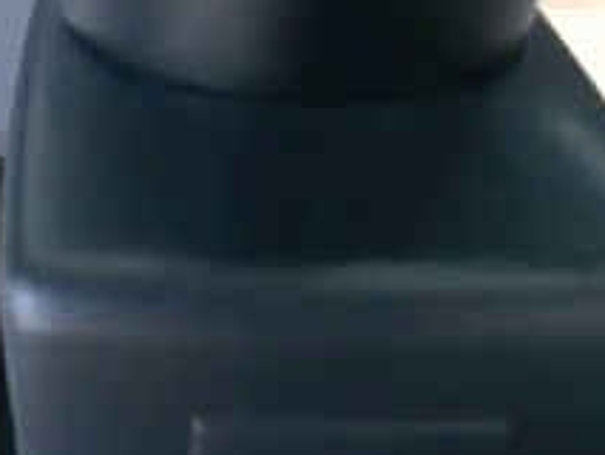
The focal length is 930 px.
### please estimate depth for pixel (52, 55)
Somewhere near 6.3 centimeters.

### Camera-to-pixel (504, 118) range?
I'd estimate 6.2 centimeters.

### What's the depth of pixel (137, 152) in this frame?
Approximately 5.6 centimeters.

### So how far is pixel (72, 63) from pixel (504, 118)?
2.8 centimeters

### Tell me the distance from the viewpoint to pixel (63, 92).
That's 6.0 centimeters.

### Checking: how far is pixel (72, 63) from my camera right now?
Roughly 6.2 centimeters.

